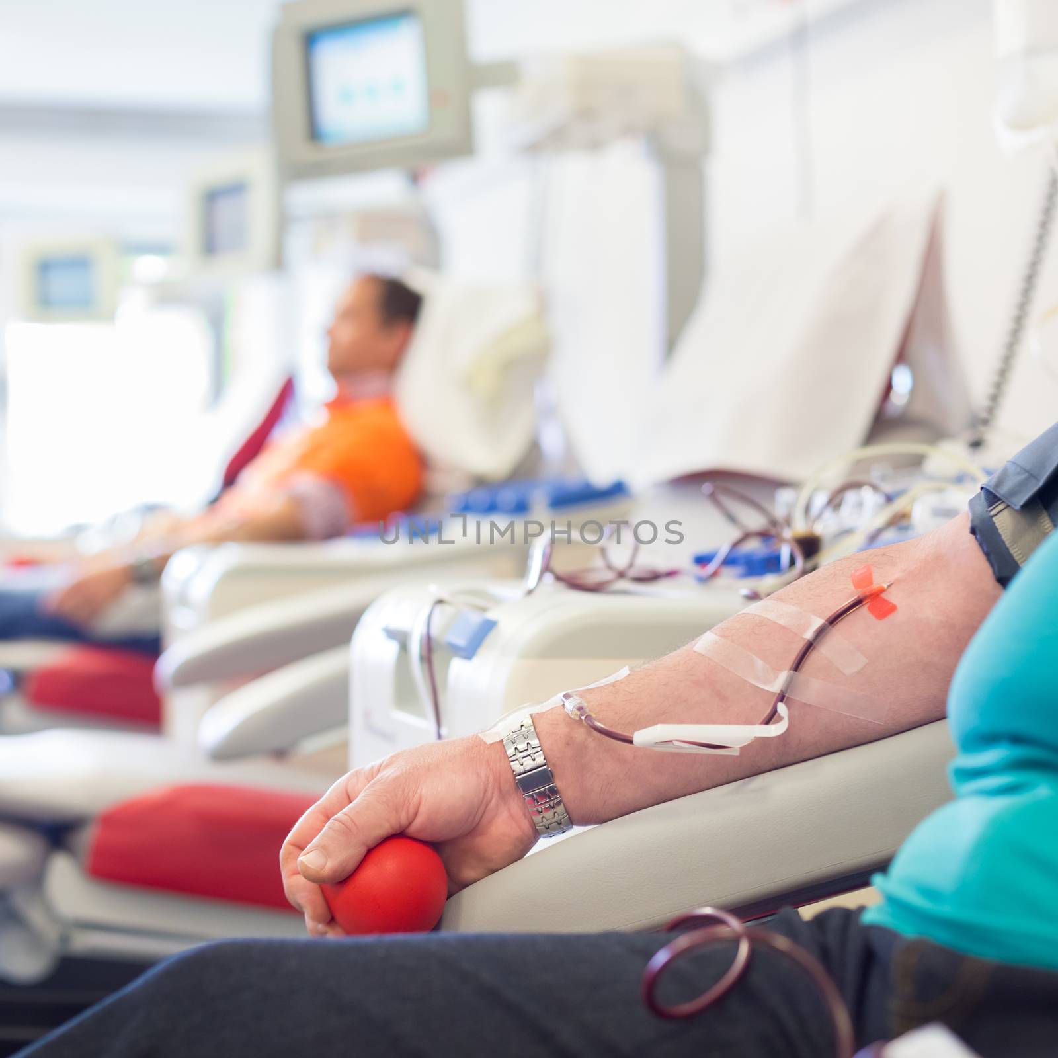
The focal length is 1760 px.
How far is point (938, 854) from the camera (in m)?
0.848
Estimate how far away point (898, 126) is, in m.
2.297
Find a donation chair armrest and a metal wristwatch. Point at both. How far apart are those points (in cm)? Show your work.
Donation chair armrest: pixel (725, 844), depth ≈ 100.2 cm
Metal wristwatch: pixel (535, 781), depth ≈ 102.2 cm
Gap in the image plane ≈ 11.3 cm
Depth gap = 102.2 - 100.2 = 2.0 cm
Total distance = √(gap in the image plane² + depth gap²) = √(11.3² + 2.0²) = 11.5 cm
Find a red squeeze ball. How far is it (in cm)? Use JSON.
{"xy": [391, 890], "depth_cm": 97.2}
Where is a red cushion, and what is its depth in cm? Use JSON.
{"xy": [199, 841], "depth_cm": 163.6}
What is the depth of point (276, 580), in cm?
199.5
